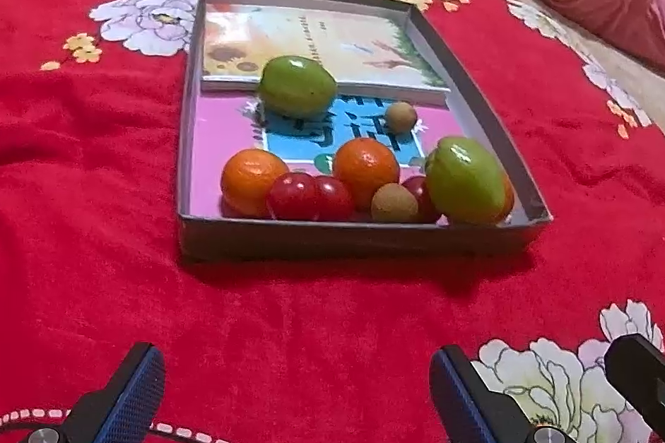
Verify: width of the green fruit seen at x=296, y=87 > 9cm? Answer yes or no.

No.

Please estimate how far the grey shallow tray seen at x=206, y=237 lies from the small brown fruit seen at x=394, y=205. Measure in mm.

97mm.

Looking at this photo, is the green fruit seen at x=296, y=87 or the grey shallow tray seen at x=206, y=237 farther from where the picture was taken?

The green fruit.

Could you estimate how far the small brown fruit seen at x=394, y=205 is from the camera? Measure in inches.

8.8in.

